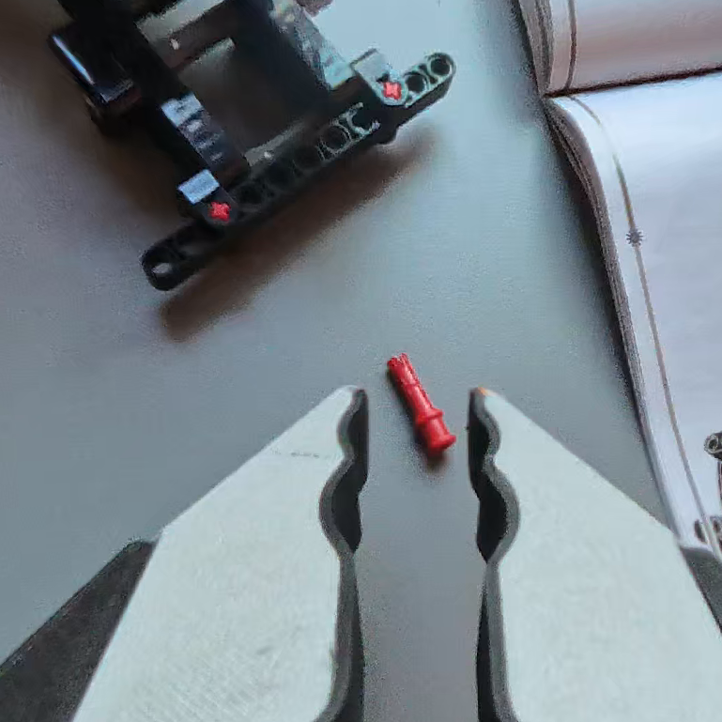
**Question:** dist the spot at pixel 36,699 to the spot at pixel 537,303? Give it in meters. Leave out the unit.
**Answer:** 0.145

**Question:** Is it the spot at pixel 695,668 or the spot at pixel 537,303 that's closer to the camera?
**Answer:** spot at pixel 695,668

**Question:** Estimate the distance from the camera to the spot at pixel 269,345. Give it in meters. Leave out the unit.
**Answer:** 0.179

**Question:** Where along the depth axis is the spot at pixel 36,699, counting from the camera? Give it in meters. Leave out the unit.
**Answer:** 0.073

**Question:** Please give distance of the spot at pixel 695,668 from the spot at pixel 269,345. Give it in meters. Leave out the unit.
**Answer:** 0.125

